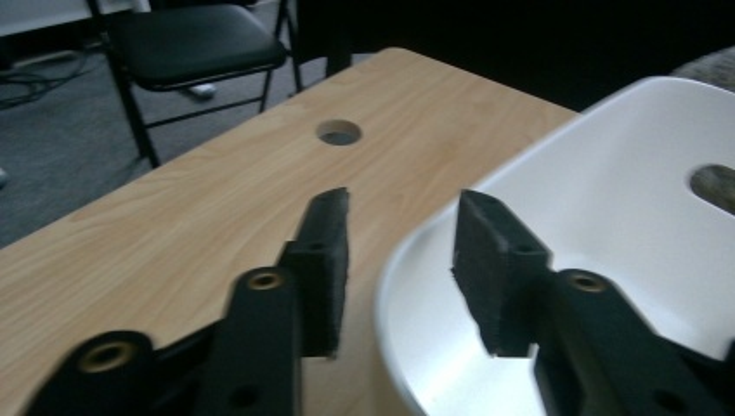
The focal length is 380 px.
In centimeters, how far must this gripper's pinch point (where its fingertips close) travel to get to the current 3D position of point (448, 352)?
14.1

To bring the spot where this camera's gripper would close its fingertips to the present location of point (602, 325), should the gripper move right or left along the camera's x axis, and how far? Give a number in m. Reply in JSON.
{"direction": "right", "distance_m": 0.027}

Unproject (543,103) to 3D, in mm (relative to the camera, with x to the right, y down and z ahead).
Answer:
(232, -139, 494)

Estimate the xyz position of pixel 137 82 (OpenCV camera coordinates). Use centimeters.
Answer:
(-50.1, -27.6, 81.5)

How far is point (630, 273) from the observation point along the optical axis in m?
0.264

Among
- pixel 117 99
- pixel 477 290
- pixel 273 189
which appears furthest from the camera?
pixel 117 99

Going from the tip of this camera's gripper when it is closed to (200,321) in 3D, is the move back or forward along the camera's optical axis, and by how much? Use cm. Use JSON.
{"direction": "forward", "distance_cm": 12.6}

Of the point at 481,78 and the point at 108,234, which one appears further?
the point at 481,78

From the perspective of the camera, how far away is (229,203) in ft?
1.028

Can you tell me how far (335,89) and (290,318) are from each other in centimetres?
44.2

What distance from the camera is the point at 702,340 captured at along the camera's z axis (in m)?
0.236

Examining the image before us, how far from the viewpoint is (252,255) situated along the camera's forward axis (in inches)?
10.98

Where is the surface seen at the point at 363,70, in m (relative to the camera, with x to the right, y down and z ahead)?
(-0.006, -0.190, 0.515)

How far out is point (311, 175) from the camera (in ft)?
1.142

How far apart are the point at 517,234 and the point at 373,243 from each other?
0.725ft

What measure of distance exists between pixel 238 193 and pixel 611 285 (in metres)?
0.300

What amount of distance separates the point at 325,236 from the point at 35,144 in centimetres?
160.2

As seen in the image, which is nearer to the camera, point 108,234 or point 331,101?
point 108,234

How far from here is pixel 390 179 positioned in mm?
356

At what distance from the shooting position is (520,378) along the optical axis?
0.223 meters

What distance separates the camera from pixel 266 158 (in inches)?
14.20

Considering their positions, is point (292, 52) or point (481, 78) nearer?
point (481, 78)

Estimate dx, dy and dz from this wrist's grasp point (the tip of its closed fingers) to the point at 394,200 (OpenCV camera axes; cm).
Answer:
(1.4, -1.5, 22.2)

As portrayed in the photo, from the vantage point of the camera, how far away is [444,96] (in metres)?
0.483

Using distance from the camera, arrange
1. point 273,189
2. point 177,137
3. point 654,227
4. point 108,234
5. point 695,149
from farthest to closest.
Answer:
point 177,137 → point 273,189 → point 108,234 → point 654,227 → point 695,149

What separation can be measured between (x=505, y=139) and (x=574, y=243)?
0.183m

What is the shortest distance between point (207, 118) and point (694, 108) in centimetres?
144.1
